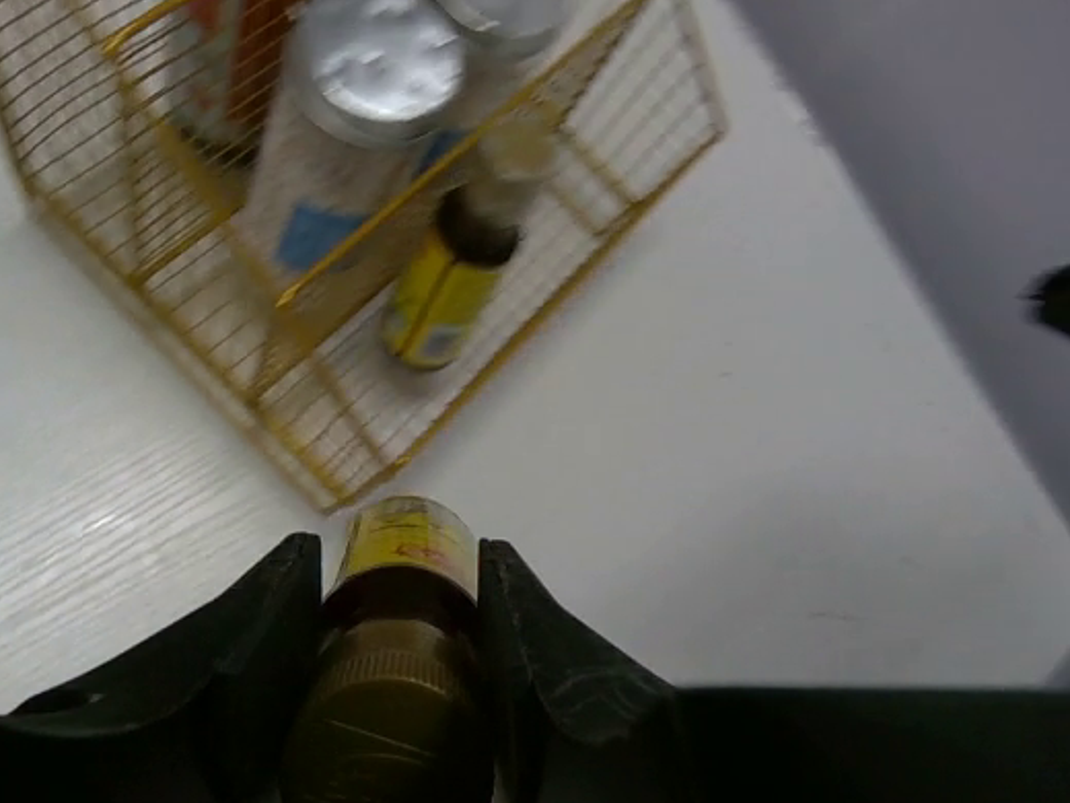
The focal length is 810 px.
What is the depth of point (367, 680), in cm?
9.5
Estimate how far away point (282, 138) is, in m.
0.29
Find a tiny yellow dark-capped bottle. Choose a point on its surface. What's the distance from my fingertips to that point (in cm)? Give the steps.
Where the fingertips would meet: at (399, 554), depth: about 14.9 cm
Tiny yellow dark-capped bottle: at (400, 672), depth: about 9.6 cm
Ahead = object depth - fingertip depth = 9.6 - 14.9 = -5.3 cm
Right of the fingertips: about 0.2 cm
Down from the fingertips: about 0.8 cm
Straight-line distance = sqrt(ahead^2 + right^2 + down^2) = sqrt((-5.3)^2 + 0.2^2 + 0.8^2) = 5.4 cm
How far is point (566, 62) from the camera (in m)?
0.33
